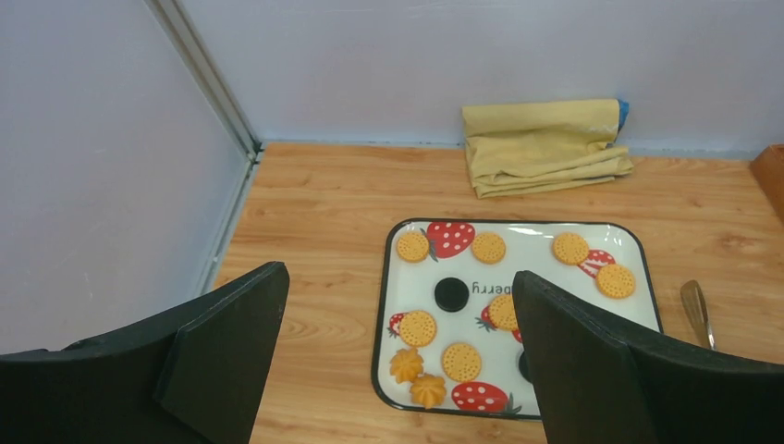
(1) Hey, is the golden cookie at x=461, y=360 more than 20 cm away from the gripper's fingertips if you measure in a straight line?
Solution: yes
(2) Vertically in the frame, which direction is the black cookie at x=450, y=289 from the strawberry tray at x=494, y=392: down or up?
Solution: up
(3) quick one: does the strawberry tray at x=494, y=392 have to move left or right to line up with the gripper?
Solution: left
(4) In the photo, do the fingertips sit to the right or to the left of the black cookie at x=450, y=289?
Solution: left
